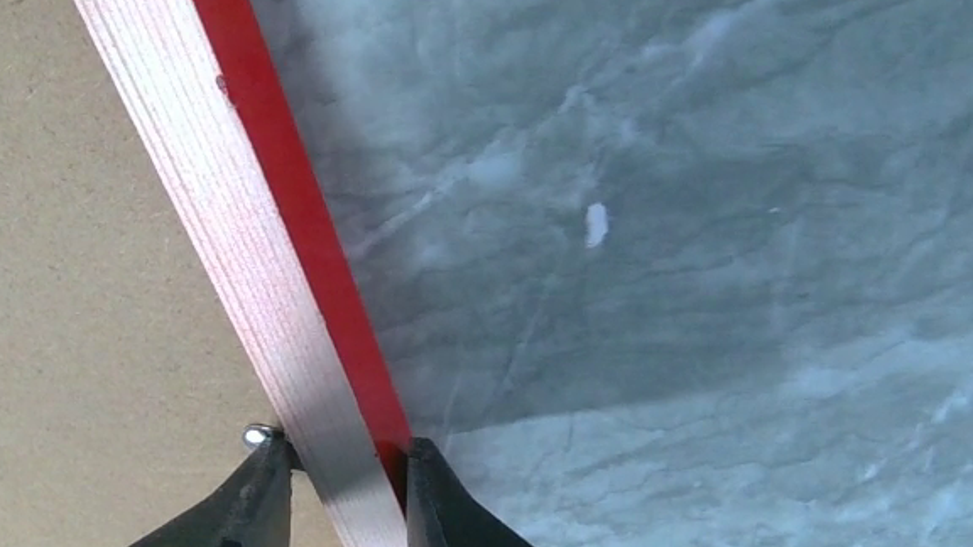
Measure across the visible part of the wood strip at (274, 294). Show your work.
Physical span ≈ 2.5 cm
Endpoints: (228, 317), (343, 261)
Apparent span = √((343 − 228)² + (317 − 261)²) = 128 px
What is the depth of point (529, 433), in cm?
15.3
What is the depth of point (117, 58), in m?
0.11
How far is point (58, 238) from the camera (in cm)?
13.9
